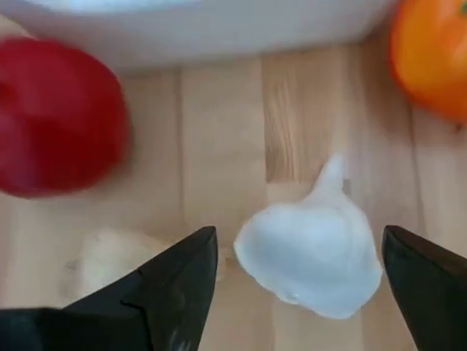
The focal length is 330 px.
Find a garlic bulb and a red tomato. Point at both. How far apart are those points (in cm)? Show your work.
Garlic bulb: at (305, 251), depth ≈ 12.2 cm
Red tomato: at (45, 126), depth ≈ 11.8 cm
Gap across the image ≈ 10.5 cm
Depth gap = 12.2 − 11.8 = 0.4 cm
Straight-line distance = √(gap across the image² + depth gap²) = √(10.5² + 0.4²) = 10.5 cm
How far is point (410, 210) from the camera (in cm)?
16.8
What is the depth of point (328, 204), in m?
0.14
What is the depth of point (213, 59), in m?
0.17
